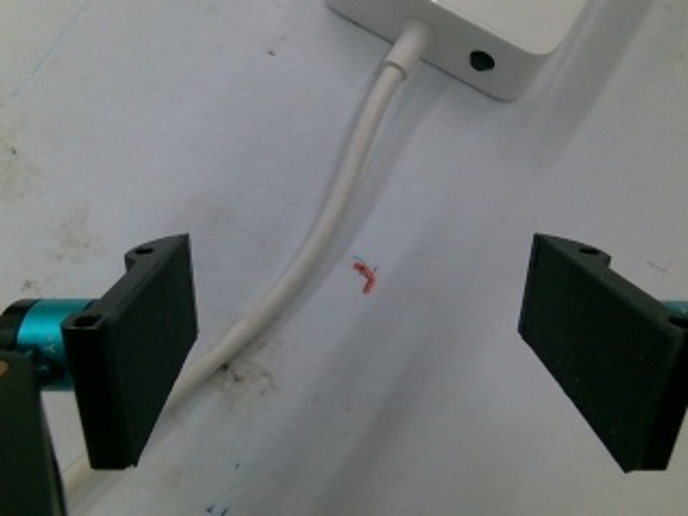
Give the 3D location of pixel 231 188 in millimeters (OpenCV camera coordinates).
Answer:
(-42, -26, 169)

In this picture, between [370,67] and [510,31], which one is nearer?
[510,31]

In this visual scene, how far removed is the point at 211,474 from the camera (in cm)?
15.2

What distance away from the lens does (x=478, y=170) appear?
17.2 cm

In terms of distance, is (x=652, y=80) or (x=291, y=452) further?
(x=652, y=80)

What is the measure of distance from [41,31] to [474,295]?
196mm

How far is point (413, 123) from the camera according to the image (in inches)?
6.88

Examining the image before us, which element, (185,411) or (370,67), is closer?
(185,411)

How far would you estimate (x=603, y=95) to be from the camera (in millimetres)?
178

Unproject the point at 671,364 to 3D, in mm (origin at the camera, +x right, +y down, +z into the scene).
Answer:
(47, 15, 69)

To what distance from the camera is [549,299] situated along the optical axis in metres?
0.100

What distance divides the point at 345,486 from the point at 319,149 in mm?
117

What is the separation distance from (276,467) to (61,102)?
0.158m

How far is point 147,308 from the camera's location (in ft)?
0.263

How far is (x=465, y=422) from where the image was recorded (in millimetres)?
157

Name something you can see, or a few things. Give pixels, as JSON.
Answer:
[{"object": "white cable", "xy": [325, 231]}]

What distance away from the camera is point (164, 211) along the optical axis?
16.7cm

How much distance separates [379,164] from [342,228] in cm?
2.8
